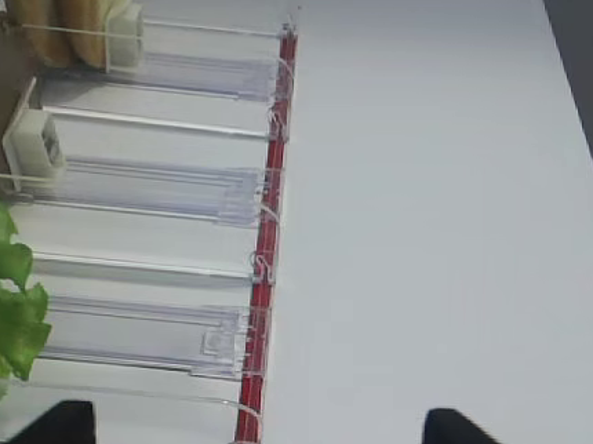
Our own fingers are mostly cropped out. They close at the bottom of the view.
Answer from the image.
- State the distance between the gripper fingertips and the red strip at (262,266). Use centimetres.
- Approximately 24.6 cm.
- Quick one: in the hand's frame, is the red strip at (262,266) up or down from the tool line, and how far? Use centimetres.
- Down 4.9 cm.
